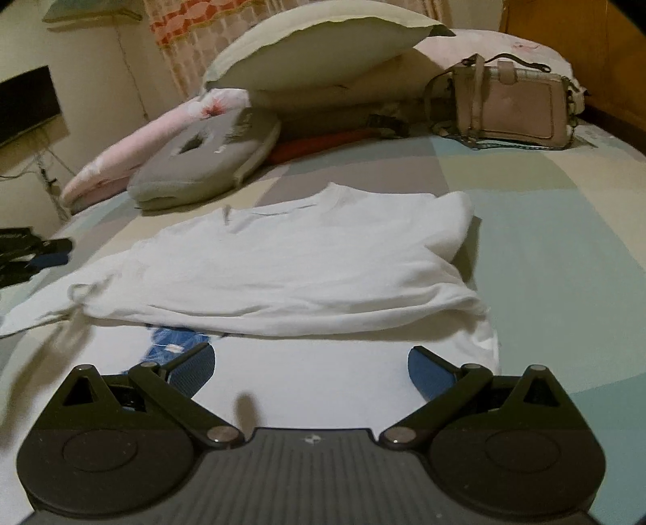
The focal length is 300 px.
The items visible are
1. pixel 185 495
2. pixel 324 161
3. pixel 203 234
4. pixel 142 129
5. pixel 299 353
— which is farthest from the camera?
pixel 142 129

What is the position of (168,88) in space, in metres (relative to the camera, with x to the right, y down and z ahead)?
(-1.306, -1.727, 2.110)

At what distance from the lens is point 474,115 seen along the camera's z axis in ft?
1.279

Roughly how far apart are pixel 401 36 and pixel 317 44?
0.451 ft

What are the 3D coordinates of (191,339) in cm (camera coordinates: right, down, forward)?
(-9.0, 4.5, 21.0)

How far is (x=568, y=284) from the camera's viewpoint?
0.499ft

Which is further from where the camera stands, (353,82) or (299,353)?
(353,82)

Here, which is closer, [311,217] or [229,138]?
[311,217]

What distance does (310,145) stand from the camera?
0.542 meters

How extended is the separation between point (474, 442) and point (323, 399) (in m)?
0.105

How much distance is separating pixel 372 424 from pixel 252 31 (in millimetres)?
588

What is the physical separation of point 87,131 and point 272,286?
2323mm

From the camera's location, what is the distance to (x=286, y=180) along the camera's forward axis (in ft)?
1.418

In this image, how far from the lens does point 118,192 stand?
0.908 metres

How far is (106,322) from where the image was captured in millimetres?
267

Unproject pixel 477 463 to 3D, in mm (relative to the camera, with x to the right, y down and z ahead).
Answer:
(31, 35, 42)

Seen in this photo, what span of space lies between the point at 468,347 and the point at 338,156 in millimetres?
405

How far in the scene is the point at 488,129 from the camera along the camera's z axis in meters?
0.387

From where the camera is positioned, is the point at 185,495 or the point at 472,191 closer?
the point at 185,495

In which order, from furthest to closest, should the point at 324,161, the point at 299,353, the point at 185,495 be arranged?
1. the point at 324,161
2. the point at 299,353
3. the point at 185,495

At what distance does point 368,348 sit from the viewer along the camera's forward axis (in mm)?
164

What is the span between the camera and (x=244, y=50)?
38.3 cm

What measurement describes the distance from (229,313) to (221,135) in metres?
0.449
